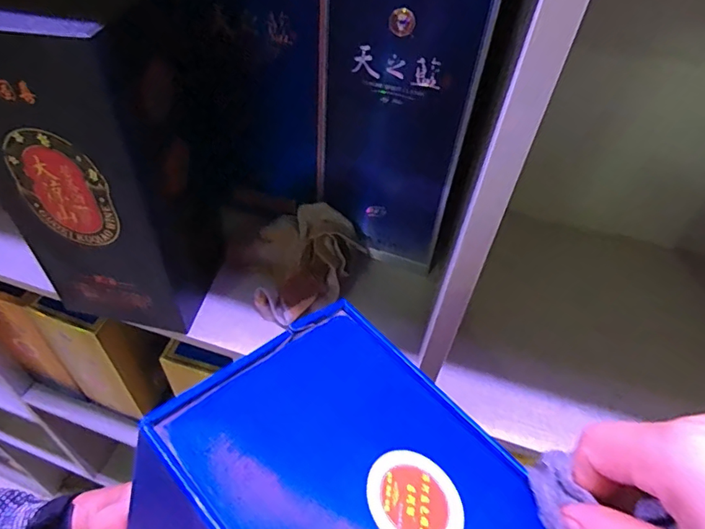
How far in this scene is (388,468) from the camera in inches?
8.10

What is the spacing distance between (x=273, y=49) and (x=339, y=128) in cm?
9.6

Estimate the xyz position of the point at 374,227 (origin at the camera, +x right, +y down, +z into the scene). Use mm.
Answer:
(23, -42, 564)

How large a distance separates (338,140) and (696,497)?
0.399 meters

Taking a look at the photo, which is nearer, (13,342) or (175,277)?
(175,277)

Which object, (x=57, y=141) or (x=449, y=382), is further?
(x=449, y=382)

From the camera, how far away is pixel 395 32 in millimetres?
385

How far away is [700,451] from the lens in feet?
0.536

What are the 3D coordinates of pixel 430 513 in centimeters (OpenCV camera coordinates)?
(2.9, 9.7, 19.9)

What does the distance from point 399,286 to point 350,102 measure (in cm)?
20.4

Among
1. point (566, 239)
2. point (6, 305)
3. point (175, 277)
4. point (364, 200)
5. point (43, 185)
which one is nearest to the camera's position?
point (43, 185)

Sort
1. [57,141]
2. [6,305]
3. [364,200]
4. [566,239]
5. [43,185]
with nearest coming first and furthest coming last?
[57,141]
[43,185]
[364,200]
[566,239]
[6,305]

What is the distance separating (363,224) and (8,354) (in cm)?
67.5

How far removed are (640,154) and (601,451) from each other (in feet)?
1.441

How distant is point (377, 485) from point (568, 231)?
482mm

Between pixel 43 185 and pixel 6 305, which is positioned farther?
pixel 6 305

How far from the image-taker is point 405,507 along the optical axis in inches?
7.76

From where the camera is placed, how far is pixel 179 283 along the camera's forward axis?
0.466 metres

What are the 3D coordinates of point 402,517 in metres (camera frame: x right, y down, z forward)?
(0.018, 0.096, 0.194)

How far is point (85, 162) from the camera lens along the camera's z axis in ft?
1.101

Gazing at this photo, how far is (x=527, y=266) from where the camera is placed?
625mm

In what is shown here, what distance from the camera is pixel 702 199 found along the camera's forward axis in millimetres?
555

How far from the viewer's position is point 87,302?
18.39 inches
